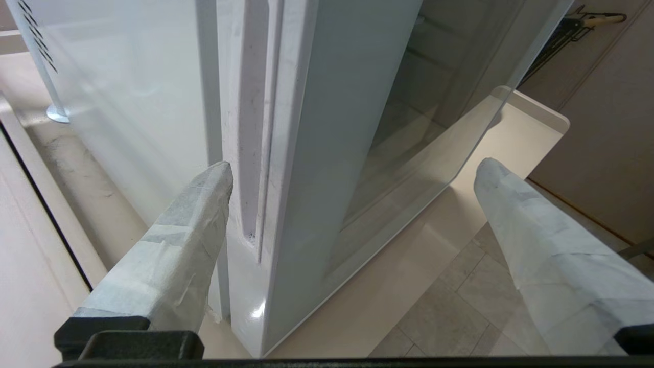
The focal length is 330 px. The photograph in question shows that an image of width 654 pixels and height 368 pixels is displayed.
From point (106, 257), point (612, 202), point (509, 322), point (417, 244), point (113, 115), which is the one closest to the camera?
point (113, 115)

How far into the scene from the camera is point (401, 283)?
390 millimetres

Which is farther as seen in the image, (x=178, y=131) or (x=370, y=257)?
(x=370, y=257)

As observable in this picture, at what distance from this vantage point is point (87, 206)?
37.8cm

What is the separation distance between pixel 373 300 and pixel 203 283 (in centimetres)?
28.9

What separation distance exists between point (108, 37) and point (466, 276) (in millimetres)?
1627

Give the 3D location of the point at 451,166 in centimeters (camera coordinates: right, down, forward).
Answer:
(15.5, -2.8, 41.8)

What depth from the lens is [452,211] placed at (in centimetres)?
48.8

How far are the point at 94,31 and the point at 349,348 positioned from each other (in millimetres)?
330

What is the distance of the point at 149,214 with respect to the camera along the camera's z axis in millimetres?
336

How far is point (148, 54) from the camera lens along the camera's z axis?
6.54 inches

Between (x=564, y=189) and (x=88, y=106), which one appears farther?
(x=564, y=189)

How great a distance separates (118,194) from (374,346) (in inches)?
13.39

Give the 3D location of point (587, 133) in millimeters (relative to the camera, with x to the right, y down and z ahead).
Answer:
(1380, -294, 1758)

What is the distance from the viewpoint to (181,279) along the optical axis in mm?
94

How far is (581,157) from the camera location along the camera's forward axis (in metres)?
1.826

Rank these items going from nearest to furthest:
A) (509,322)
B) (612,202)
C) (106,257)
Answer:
(106,257), (509,322), (612,202)

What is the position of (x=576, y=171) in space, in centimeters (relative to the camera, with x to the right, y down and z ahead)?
(141.2, -9.5, 187.7)

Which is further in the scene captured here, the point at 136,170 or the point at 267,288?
the point at 136,170

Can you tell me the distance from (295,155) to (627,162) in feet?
7.243

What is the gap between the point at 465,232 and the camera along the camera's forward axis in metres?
0.466

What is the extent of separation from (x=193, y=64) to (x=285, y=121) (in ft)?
0.172

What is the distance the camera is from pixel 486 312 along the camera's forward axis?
1437mm
